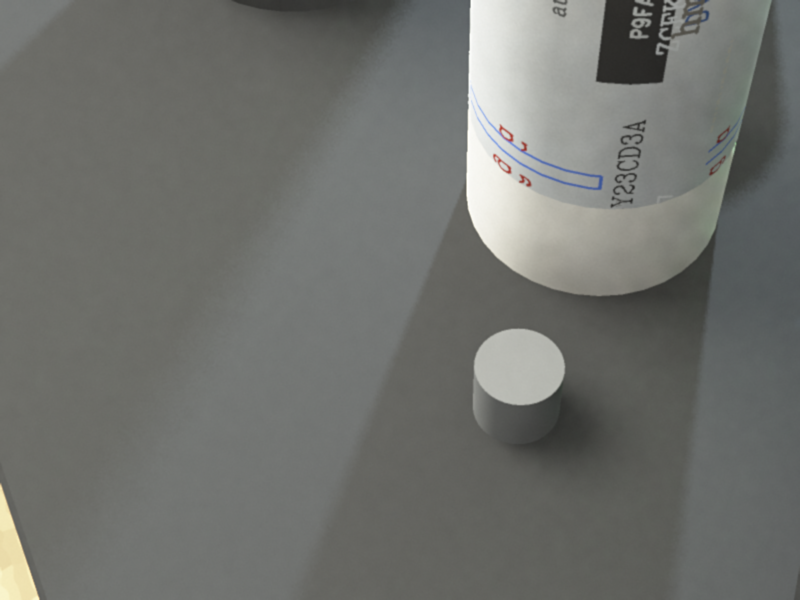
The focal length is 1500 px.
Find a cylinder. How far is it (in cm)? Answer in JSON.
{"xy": [517, 386], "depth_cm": 39.1}
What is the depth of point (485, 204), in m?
0.429
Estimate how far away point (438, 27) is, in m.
0.495
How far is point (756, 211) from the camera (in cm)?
44.8
